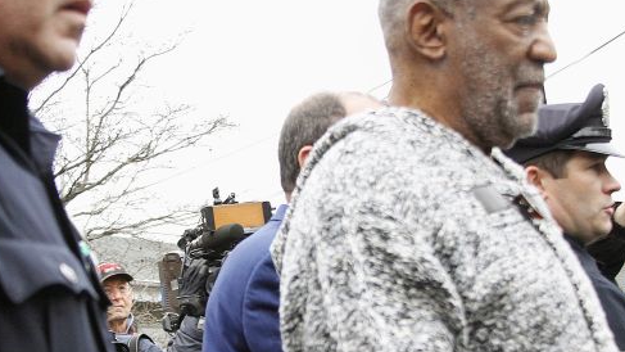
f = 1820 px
Q1. Determine the distance from the black peaked police cap located at 569,129 to the video camera located at 204,256. (Unit: metres) Number only.
A1. 1.35

Q2. Give me the range from the camera to the video camera located at 204,256. (Unit: metres) Number only.
A2. 4.68

Q3. Find the distance between the black peaked police cap located at 569,129 and the camera. (Unit: metres) Number only.
A3. 3.58

